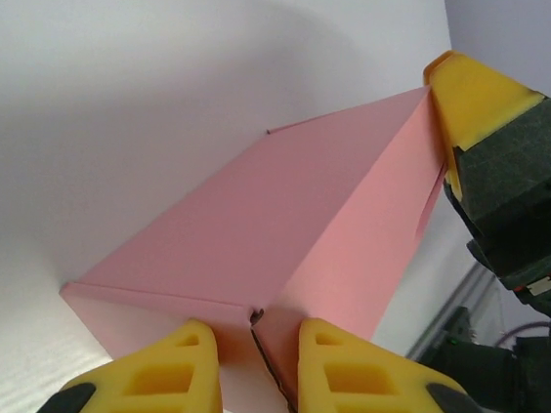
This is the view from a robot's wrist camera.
<question>Point to the paper box, then give the depth in inches.</question>
<answer>(281, 220), 4.4 inches</answer>
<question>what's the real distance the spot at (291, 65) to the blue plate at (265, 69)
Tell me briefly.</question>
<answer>No blue plate in view, so I can't say.</answer>
